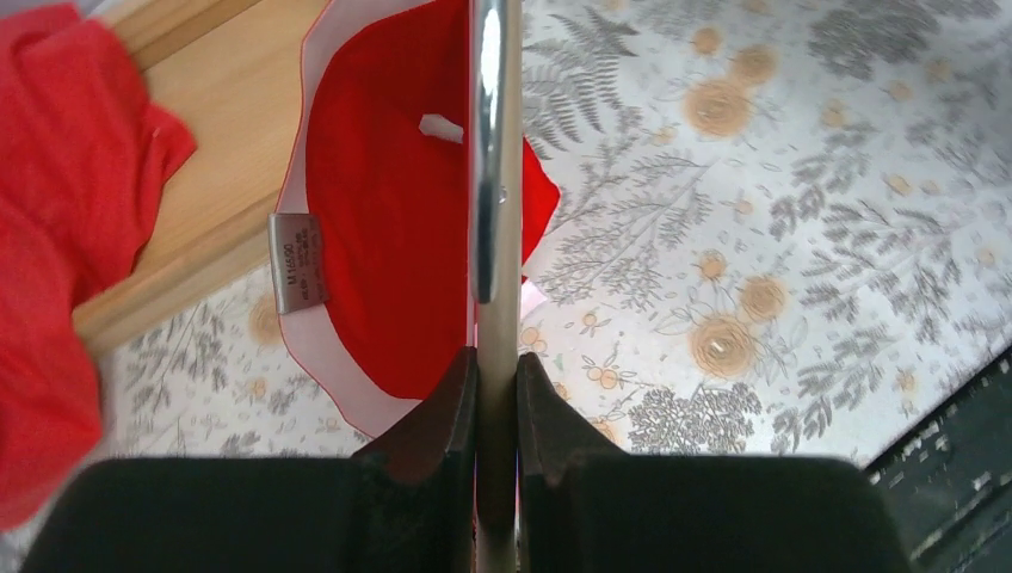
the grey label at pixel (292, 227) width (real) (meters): 0.017
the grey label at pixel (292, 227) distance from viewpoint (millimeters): 168
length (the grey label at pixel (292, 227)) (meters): 0.031
